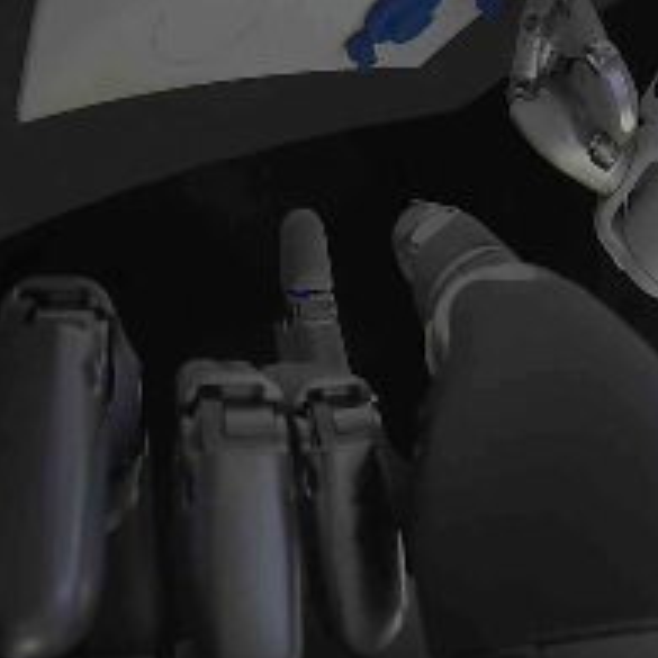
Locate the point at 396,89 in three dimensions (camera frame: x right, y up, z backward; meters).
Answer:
(0.075, 0.227, -0.502)

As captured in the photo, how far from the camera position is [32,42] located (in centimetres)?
15.3

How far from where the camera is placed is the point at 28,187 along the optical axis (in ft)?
0.809

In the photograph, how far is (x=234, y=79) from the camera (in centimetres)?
28.5

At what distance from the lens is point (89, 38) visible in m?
0.171

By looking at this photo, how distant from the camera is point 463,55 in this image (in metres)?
0.505

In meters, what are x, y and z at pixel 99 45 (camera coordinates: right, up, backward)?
(-0.108, 0.101, -0.179)

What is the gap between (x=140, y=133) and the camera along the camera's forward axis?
11.12 inches

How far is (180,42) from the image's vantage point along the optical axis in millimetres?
213

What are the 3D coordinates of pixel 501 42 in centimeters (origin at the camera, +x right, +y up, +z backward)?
(21.8, 30.5, -51.8)

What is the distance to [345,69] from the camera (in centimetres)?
35.8

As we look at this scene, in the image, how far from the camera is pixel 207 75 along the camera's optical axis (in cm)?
25.9
